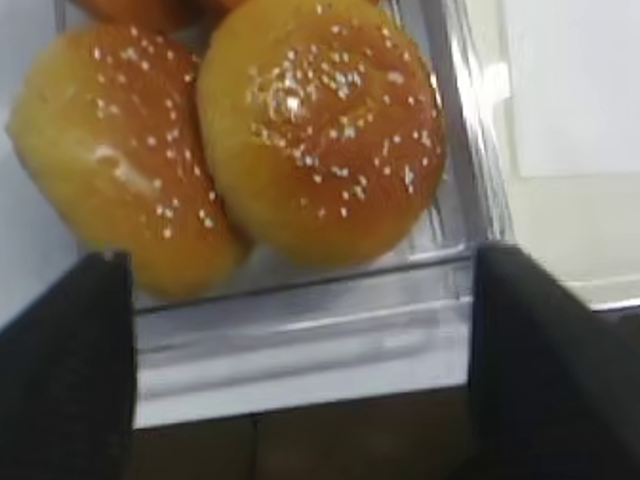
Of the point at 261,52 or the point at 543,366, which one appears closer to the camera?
the point at 543,366

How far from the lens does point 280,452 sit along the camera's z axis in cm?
113.5

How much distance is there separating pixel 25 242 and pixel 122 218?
0.323 feet

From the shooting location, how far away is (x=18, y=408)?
0.262 feet

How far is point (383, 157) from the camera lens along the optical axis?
0.288 metres

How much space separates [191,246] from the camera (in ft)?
0.897

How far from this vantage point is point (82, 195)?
261 mm

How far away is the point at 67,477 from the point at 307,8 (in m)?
0.213

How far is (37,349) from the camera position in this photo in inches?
3.56

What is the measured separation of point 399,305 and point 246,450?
836 millimetres

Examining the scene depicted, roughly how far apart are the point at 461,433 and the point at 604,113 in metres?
0.836

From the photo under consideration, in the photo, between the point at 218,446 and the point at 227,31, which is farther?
the point at 218,446

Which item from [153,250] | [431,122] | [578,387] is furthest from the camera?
[431,122]

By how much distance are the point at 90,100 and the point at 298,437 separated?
35.96 inches

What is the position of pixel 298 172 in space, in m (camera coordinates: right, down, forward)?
(-0.006, -0.020, 0.274)

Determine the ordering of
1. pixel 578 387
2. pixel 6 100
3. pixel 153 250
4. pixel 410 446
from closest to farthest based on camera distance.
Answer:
pixel 578 387, pixel 153 250, pixel 6 100, pixel 410 446

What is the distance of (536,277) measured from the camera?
10.9cm

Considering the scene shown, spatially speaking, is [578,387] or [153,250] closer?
[578,387]

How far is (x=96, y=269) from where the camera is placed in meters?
0.110

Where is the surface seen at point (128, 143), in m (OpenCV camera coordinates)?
(-0.055, -0.027, 0.265)

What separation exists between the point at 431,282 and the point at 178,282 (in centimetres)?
10.2

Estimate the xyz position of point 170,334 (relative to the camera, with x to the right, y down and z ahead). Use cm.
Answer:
(-5.4, 3.4, 33.9)

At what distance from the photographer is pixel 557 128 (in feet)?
1.113
